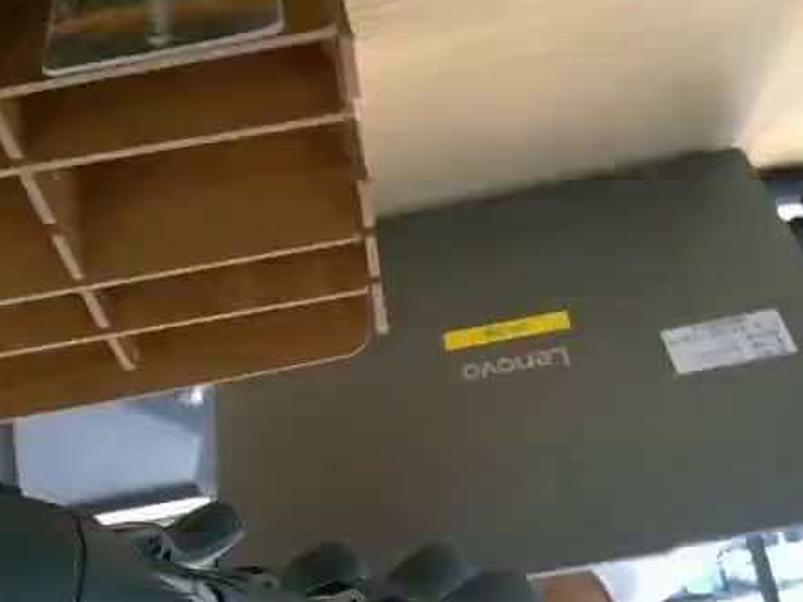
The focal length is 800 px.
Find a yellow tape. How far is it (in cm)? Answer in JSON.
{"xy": [549, 323], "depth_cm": 46.4}
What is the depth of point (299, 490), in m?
0.436
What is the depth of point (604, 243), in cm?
48.8
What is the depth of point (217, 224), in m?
0.281
